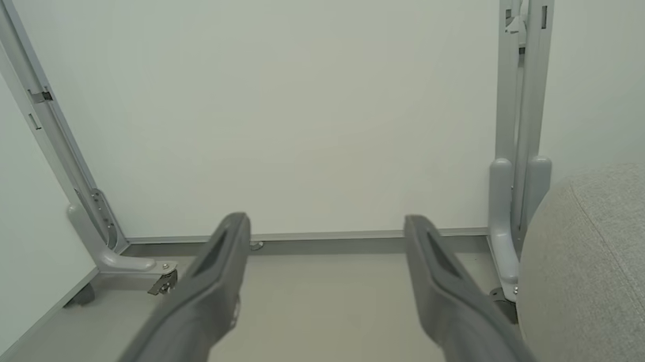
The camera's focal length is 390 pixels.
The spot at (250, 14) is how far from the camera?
28.5 inches.

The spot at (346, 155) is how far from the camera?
32.1 inches.

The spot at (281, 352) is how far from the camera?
28.1 inches.

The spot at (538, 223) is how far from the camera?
19.7 inches.

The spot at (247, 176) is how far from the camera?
34.8 inches.

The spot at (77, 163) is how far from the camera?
36.9 inches.

